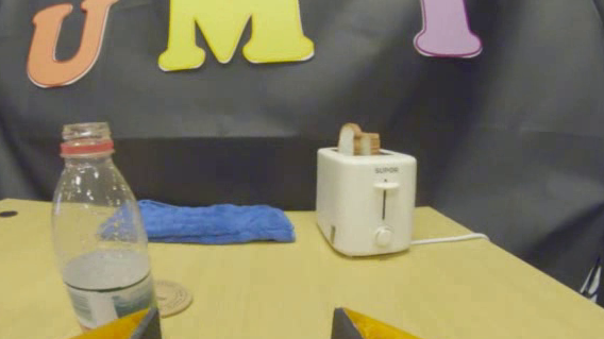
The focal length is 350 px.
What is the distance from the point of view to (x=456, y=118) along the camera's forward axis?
0.691 metres

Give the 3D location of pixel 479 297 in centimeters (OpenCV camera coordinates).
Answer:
(22.5, 16.9, 36.4)

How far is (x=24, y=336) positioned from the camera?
0.718ft

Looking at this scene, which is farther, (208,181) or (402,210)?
(208,181)

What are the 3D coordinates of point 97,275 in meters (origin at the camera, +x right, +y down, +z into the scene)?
(-0.110, 0.065, 0.158)

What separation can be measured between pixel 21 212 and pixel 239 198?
55.9cm

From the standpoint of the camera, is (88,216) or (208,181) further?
(208,181)

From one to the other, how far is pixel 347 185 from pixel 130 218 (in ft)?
1.178

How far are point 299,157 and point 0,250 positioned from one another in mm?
626

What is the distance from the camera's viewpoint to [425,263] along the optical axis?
0.478 m

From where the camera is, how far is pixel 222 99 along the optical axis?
74.0cm

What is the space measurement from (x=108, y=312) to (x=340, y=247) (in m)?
0.381

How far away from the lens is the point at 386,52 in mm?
688

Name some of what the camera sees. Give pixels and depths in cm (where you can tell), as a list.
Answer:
- folded blue cloth (207,220): 60.1 cm
- white toaster (365,201): 48.9 cm
- water bottle (99,242)

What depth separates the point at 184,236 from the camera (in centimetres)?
55.6

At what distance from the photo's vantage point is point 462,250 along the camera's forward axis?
52.3 cm

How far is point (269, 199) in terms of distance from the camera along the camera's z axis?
761 mm

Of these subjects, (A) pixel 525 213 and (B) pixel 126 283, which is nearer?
(B) pixel 126 283
